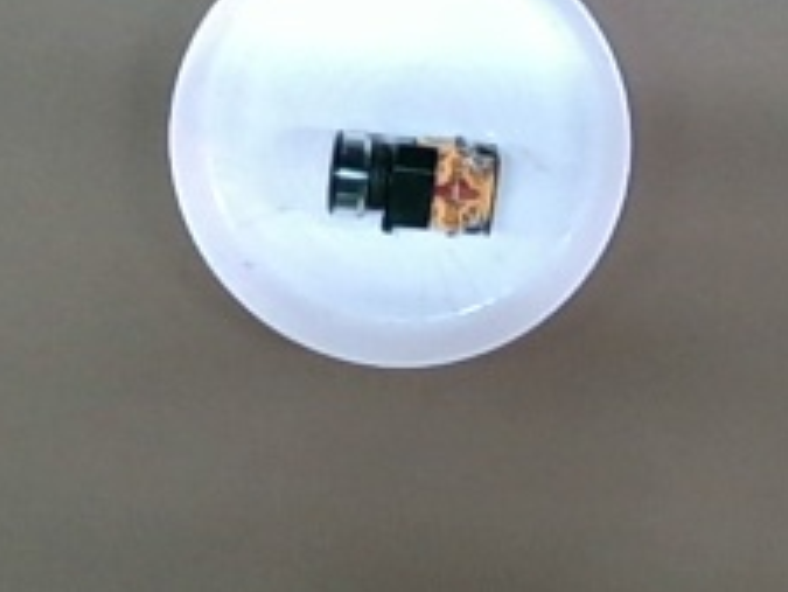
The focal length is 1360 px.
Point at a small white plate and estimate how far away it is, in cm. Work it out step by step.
Position in the image: (383, 26)
Edges: (169, 141), (628, 141)
Size in pixels = 628 - 169 = 459 px
Real size ≈ 18.5 cm
Distance = focal length × real size / size in pixels = 1360 × 18.5 / 459 = 54.8 cm
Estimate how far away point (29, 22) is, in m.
0.55
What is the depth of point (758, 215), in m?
0.57
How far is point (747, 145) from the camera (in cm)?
56.4
